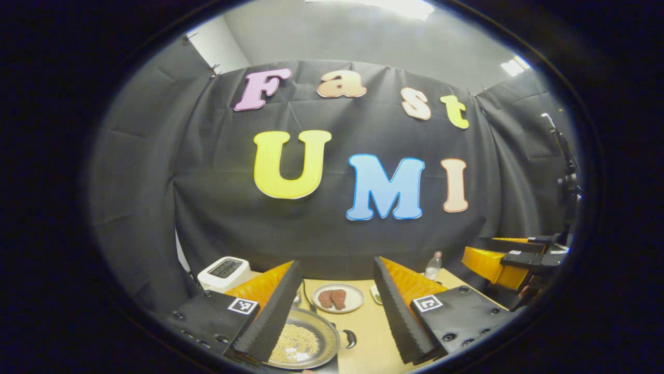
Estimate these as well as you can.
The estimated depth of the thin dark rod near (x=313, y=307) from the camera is 45.8cm.
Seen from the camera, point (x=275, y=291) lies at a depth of 8.3cm.
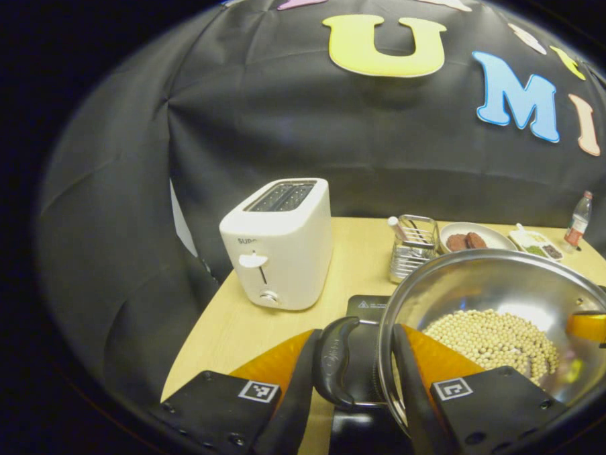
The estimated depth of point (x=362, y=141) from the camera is 50.2cm.
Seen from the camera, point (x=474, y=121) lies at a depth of 36.8cm.
